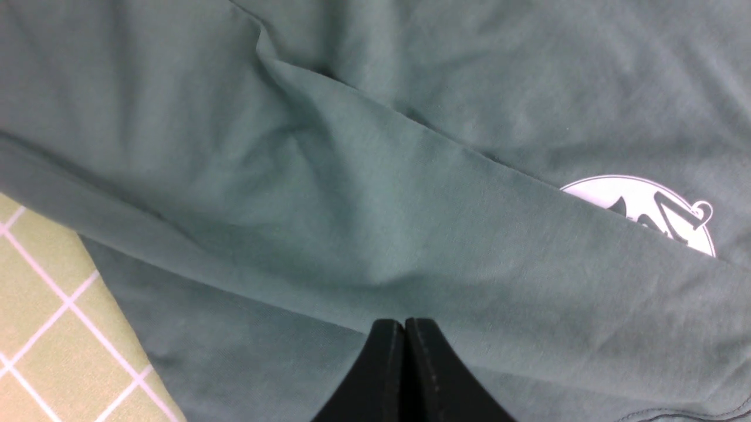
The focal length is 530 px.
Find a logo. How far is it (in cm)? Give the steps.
Location: (645, 211)
Endpoints: (637, 222), (655, 182)
Size in the image = sqrt((655 - 637)^2 + (222 - 182)^2) = 44 px
Physical size ≈ 1.9 cm
Depth = focal length * physical size / size in the image = 530 * 1.9 / 44 = 22.9 cm
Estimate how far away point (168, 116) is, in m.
0.255
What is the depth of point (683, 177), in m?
0.223
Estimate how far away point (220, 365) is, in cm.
23.9
